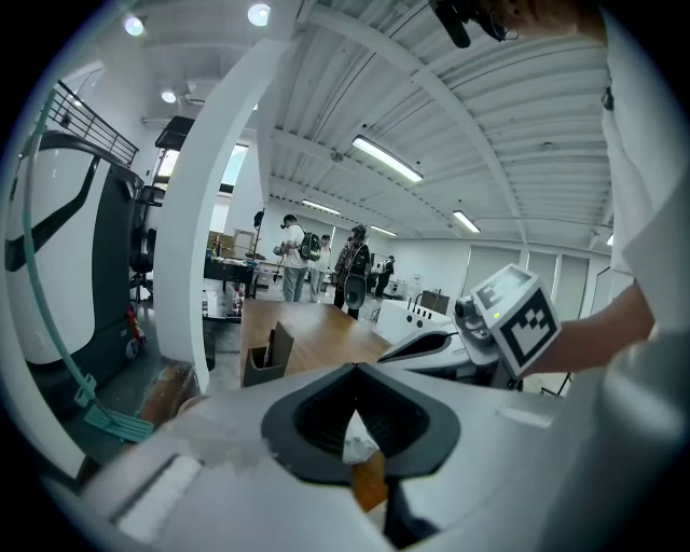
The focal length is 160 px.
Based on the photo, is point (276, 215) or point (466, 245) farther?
point (276, 215)

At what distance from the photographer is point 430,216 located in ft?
11.242

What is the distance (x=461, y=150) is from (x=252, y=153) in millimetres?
5783

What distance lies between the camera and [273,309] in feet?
2.603

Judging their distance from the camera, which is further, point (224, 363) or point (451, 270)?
point (451, 270)

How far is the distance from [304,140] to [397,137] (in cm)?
137.2

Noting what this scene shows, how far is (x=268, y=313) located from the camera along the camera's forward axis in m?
0.735

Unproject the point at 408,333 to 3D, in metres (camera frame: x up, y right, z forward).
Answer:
(-0.790, 0.858, 2.237)

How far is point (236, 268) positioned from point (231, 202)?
4732 millimetres

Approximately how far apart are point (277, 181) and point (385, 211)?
2953 mm

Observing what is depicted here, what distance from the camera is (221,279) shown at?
114.4 centimetres

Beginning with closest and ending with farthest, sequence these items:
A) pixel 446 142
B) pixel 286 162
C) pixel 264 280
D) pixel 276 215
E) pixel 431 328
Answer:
pixel 431 328 < pixel 446 142 < pixel 286 162 < pixel 264 280 < pixel 276 215

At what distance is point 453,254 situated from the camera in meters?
4.244

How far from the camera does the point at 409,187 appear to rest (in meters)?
2.859

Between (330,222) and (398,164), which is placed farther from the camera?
(330,222)

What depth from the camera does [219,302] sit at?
151.3cm

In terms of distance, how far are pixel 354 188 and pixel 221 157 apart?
322.2 cm

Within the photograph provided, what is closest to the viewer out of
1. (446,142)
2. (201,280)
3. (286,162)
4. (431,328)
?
(431,328)

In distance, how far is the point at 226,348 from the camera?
4.387ft

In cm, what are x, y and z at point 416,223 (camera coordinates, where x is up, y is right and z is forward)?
(169.9, 204.5, 459.0)

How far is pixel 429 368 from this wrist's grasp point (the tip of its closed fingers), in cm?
8.4

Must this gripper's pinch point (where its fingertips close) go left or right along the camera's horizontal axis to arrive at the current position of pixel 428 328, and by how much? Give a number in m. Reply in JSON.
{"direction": "right", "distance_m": 0.100}

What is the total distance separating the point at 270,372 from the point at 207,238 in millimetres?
968

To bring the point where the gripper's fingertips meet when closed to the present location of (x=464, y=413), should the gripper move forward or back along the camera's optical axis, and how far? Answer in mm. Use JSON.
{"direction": "back", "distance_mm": 64}

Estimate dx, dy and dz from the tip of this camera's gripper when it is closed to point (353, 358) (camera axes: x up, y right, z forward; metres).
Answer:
(-0.221, 0.006, 0.423)

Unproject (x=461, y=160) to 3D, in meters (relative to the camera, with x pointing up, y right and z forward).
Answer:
(1.665, 1.566, 1.691)

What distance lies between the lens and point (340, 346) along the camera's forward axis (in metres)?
0.594
